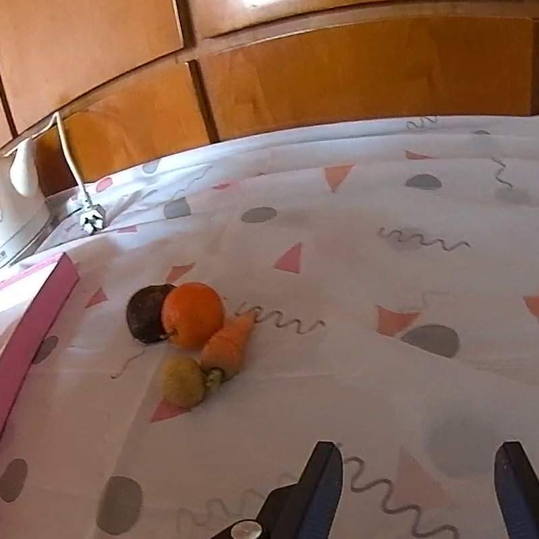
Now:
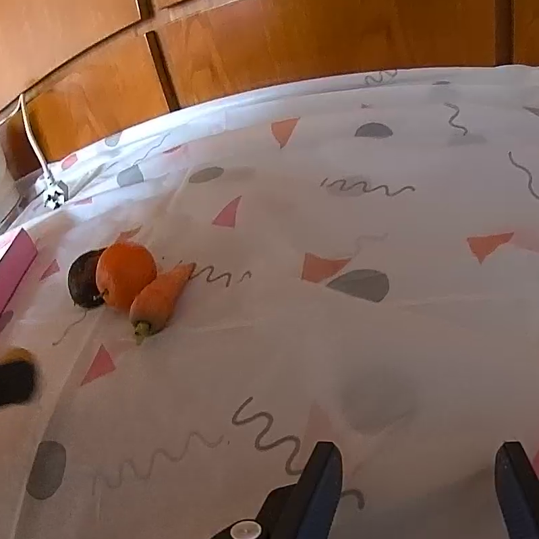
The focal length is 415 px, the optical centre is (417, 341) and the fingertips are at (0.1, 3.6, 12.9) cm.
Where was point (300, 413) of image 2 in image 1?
[390, 458]
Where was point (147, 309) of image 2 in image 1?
[221, 354]
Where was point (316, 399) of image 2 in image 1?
[404, 446]
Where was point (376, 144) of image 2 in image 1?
[427, 196]
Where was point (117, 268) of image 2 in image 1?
[188, 310]
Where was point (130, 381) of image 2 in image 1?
[208, 422]
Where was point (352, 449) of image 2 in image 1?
[444, 491]
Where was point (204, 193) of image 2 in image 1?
[261, 235]
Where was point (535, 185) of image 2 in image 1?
out of view
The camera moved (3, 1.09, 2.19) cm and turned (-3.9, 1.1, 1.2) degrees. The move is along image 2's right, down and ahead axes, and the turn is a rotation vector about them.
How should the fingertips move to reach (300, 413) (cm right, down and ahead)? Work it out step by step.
Same point in image 1: (390, 458)
Lens distortion: small
Without the rotation = (390, 458) rotated by (3.9, -1.1, -1.2) degrees = (385, 429)
Parallax in x = 385 − 300 = 85 px
Pixels from centre = 385 − 417 = -32 px
Depth = (focal length × move right − pixels from centre × move ahead) / parallax = (415 × 3 − (-32) × 2.19) / 85 = (1245 − (-70.08)) / 85 = 1315.08 / 85 = 15.5 cm
Right of the camera ≈ -4.5 cm
Down from the camera ≈ 2.8 cm
From the fingertips = (right, down, depth) − fingertips = (-4.5, 2.8, 15.5) − (0.1, 3.6, 12.9) = (-4.6, -0.8, 2.6) cm
Between the fingers? no
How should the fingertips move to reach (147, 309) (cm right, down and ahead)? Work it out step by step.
Same point in image 1: (221, 354)
Lens distortion: too large to triangulate
Estimated depth ≈ 17.3 cm
Right of the camera ≈ -13.3 cm
Down from the camera ≈ -1.6 cm
From the fingertips = (right, down, depth) − fingertips = (-13.3, -1.6, 17.3) − (0.1, 3.6, 12.9) = (-13.4, -5.2, 4.4) cm
Between the fingers? no
